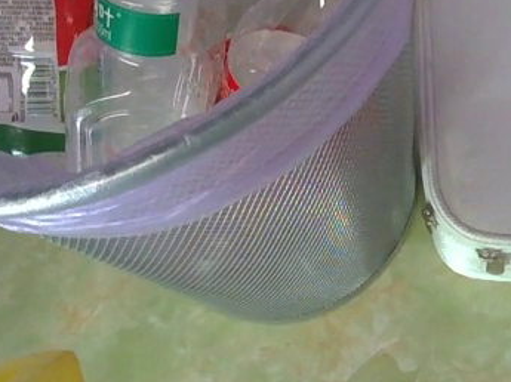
Q1. Would taping a card over the left half of the image leave the bottle at (139, 67) mostly uncovered?
A1. no

Q2. Measuring the bottle at (139, 67)'s sideways offset from the gripper along the camera's right-to-left axis, is it positive or negative?
A2. positive

